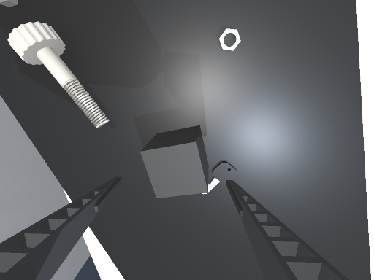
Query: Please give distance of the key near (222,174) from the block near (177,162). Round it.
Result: ~3 in.
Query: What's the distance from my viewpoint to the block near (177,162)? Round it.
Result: ~6 in.
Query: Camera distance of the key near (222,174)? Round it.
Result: ~8 in.
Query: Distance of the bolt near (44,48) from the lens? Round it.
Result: ~6 in.
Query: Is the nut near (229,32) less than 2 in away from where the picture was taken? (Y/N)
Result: N.
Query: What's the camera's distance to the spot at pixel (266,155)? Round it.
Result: ~8 in.
